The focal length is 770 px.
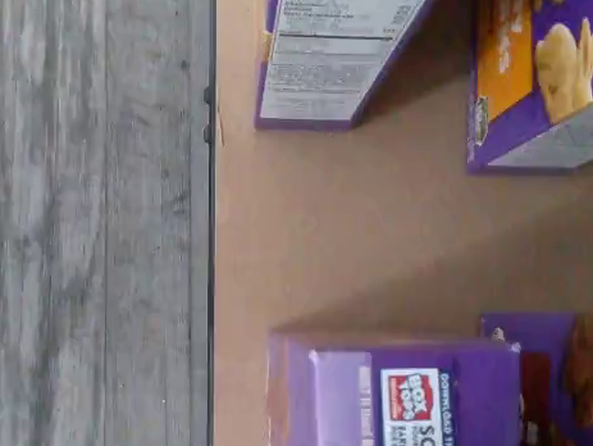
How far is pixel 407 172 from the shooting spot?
1.249 feet

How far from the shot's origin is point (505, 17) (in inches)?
13.10

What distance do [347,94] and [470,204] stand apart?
0.333 feet

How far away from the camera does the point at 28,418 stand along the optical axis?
417 mm

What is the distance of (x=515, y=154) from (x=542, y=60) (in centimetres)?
5.2

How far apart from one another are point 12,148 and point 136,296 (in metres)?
0.11

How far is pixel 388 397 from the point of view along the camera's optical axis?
0.16 metres

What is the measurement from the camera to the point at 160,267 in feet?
1.42

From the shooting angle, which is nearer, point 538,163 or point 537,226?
point 538,163

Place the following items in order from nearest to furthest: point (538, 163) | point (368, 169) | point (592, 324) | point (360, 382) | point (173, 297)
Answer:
point (360, 382) → point (592, 324) → point (538, 163) → point (368, 169) → point (173, 297)

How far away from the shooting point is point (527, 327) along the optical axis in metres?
0.31

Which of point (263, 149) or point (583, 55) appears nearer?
point (583, 55)

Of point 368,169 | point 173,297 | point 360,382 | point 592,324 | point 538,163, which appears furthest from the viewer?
point 173,297

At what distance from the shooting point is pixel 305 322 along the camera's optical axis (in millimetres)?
369

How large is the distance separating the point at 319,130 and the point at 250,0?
7.1cm

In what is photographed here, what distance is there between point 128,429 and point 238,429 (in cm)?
9.2

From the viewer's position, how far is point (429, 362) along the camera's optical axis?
167 mm

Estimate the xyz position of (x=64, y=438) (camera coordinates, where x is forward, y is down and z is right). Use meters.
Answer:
(0.418, 0.119, -0.128)

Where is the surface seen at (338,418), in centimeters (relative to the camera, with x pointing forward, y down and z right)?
(16.4, 4.2, 0.9)

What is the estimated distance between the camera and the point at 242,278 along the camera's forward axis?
368 millimetres

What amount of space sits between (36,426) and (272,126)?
210 mm

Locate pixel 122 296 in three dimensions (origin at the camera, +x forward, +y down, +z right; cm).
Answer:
(43.0, 4.1, -9.8)

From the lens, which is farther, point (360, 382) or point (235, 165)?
point (235, 165)
